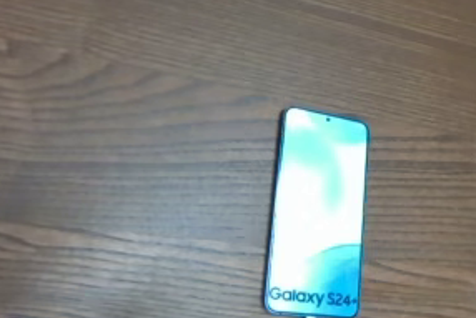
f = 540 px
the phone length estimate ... 16 cm
